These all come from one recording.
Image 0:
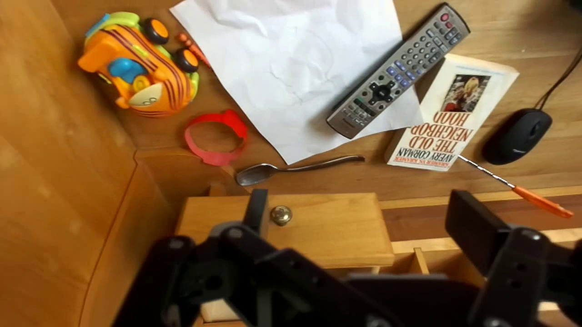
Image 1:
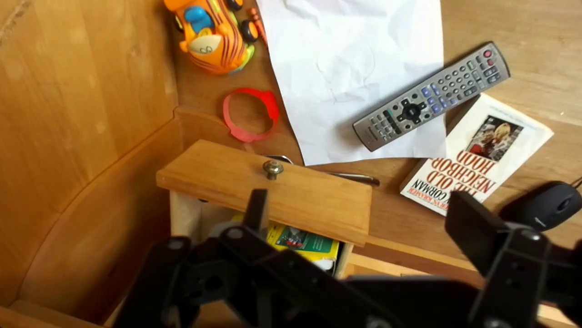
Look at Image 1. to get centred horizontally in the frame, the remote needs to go left.
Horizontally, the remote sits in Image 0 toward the right.
